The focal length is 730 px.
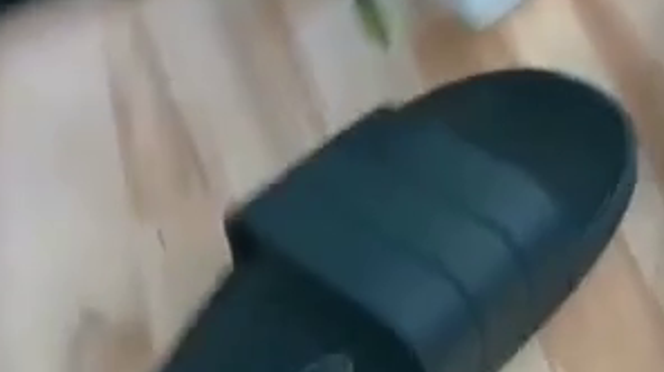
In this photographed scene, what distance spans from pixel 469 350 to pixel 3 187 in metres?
0.251

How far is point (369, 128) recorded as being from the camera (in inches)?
9.75

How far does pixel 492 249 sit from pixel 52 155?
23.2 centimetres

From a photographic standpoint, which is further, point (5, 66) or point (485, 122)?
point (5, 66)

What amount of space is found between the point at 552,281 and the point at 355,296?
6.0 centimetres

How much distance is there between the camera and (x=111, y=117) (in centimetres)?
36.3

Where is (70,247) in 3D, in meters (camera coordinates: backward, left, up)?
(-0.332, 0.108, -0.027)

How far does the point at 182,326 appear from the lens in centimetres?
29.3

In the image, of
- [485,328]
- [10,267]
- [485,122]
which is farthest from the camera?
[10,267]

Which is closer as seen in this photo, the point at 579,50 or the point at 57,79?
the point at 579,50

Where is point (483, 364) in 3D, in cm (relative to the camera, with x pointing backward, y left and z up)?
(-20.1, -4.3, -5.1)

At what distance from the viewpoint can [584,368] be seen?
0.752 ft

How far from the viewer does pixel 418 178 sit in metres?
0.225

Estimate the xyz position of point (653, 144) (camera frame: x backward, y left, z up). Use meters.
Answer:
(-0.264, -0.122, 0.017)

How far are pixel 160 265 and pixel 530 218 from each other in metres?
0.163

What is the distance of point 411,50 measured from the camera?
0.325 m

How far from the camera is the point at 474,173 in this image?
224 millimetres

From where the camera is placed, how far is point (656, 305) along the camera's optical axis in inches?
9.13

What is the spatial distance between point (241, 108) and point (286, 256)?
0.431 ft

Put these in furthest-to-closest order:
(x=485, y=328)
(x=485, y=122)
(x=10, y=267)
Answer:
(x=10, y=267), (x=485, y=122), (x=485, y=328)

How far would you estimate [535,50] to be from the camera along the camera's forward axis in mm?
304

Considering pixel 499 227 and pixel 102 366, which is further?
pixel 102 366

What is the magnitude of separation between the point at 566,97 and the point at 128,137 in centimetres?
19.9
